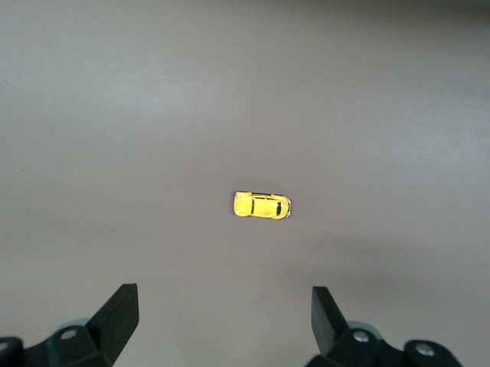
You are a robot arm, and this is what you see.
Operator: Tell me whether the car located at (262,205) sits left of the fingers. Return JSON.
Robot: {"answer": false}
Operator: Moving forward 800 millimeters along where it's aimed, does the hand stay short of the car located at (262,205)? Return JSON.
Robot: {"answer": false}
